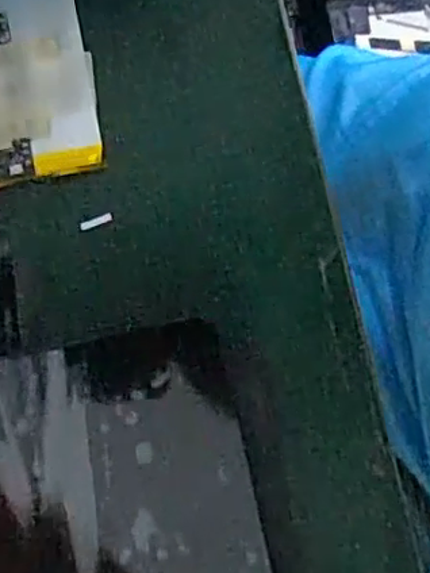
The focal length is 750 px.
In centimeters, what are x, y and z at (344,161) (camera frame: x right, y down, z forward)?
(7.6, -7.5, 44.5)

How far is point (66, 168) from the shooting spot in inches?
9.37

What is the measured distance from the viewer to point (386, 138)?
44.2cm

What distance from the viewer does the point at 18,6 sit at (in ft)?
0.792

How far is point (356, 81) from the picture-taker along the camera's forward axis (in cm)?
48.7

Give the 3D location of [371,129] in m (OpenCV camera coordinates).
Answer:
(0.094, -0.096, 0.453)

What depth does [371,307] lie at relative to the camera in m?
0.412

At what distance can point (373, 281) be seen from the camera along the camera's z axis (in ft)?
1.347

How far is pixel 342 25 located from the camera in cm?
82.9

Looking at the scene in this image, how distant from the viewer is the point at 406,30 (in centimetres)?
83.7

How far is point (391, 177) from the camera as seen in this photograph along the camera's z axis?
0.426 metres
